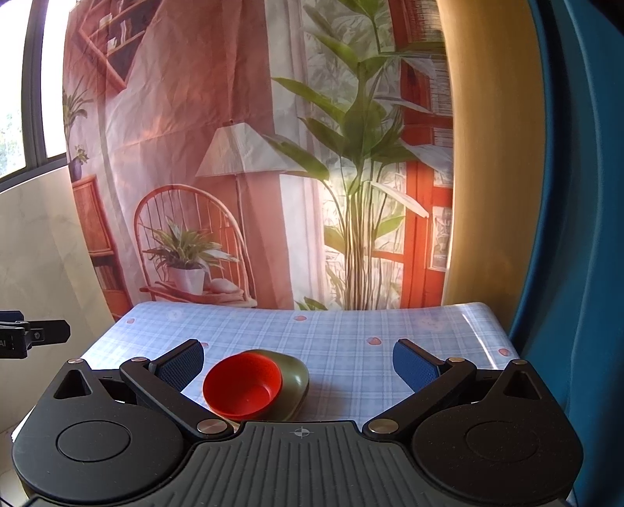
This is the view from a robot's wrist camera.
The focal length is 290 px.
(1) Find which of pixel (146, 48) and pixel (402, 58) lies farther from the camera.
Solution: pixel (146, 48)
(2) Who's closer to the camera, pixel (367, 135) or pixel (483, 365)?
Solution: pixel (483, 365)
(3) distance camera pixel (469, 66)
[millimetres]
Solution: 468
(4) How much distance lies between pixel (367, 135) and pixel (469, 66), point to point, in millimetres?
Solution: 327
